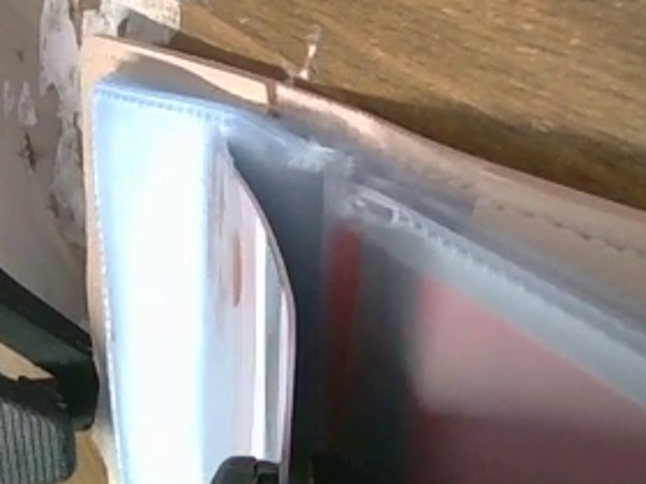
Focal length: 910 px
**Question:** Report the depth value at the spot at pixel (584,28). Use centimetres. Number only.
**Answer:** 7.7

**Question:** From this vantage point, how far off is the spot at pixel (40,58), in centimetres? Number only.
**Answer:** 20.5

**Question:** What's the camera's distance to the spot at pixel (102,81), in centimetres? Number only.
**Answer:** 15.1

**Question:** In this picture, how far from the camera is the spot at pixel (222,100), in centimetres? Number only.
**Answer:** 12.6

**Question:** Compute the norm of the vector from the spot at pixel (3,326) to the spot at pixel (102,81). Use centimetres. Number only.
**Answer:** 6.6

**Question:** So is the spot at pixel (3,326) further from the camera than 30 centimetres, would you say?
**Answer:** Nope

**Question:** I'm checking: the spot at pixel (208,70) further than 20 centimetres from the camera?
**Answer:** Nope

